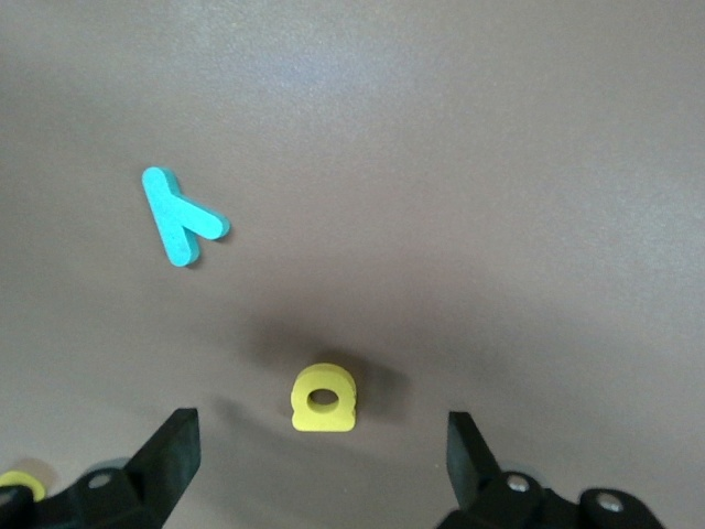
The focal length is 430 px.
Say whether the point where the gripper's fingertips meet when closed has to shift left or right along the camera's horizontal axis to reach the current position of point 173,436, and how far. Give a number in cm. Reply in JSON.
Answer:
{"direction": "left", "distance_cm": 4.5}

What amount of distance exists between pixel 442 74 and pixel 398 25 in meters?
0.022

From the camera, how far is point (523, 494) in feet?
0.329

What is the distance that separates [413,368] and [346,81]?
0.358 ft

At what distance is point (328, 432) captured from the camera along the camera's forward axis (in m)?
0.172

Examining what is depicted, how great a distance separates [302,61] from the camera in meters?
0.146

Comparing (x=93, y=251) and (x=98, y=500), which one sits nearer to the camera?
(x=98, y=500)

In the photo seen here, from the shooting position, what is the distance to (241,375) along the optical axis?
168 mm

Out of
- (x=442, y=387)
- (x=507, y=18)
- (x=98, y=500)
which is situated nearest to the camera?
(x=98, y=500)

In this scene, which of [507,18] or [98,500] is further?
[507,18]

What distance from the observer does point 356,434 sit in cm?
17.2

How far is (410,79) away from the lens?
0.147m

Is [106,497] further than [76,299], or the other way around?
[76,299]

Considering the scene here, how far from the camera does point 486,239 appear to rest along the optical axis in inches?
6.20

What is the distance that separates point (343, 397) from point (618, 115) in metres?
0.143

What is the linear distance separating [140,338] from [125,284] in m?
0.022

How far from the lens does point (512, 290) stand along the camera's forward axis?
16.1cm

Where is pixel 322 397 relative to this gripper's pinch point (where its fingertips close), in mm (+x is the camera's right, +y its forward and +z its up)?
(-2, 4, 8)

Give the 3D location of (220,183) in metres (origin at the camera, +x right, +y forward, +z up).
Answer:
(-0.049, 0.154, 0.030)

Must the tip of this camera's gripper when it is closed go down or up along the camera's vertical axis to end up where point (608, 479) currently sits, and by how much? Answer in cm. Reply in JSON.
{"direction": "down", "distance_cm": 2.9}

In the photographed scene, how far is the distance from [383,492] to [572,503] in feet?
0.300

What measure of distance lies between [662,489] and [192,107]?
0.239m

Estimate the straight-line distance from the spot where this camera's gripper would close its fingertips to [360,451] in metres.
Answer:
0.023

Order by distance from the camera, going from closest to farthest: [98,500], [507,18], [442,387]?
1. [98,500]
2. [507,18]
3. [442,387]

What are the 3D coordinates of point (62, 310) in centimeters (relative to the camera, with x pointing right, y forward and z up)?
(-11.3, 16.3, -1.7)

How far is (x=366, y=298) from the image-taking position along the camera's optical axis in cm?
16.2

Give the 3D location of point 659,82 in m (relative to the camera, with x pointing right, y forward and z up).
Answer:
(0.106, 0.148, 0.064)
